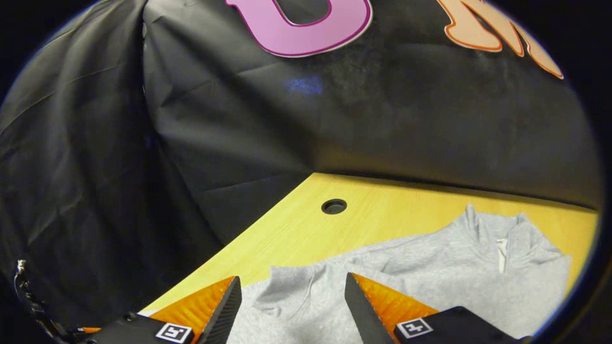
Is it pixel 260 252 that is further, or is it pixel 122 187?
pixel 122 187

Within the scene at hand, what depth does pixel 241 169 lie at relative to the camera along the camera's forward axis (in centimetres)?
63.2

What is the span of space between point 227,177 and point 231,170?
0.120ft

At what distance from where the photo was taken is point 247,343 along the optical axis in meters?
0.166

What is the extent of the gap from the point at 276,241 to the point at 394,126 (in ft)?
1.187

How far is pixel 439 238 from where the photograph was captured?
258 millimetres

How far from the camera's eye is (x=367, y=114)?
42.8 cm

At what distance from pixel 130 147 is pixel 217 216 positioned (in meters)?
0.450

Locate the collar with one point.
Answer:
(498, 233)

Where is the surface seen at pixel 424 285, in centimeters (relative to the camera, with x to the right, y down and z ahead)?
(16.4, 16.5, 20.6)

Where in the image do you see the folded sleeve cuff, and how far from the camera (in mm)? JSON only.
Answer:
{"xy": [293, 290], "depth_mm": 243}

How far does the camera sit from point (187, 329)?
53mm

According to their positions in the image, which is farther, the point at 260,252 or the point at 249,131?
the point at 249,131

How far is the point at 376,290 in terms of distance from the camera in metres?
0.107

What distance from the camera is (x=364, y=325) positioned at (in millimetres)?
86

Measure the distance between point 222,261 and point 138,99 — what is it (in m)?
0.728

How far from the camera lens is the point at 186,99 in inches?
22.65

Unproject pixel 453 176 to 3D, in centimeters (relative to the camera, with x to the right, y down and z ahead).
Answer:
(33.7, 0.0, 38.8)

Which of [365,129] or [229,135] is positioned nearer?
[365,129]
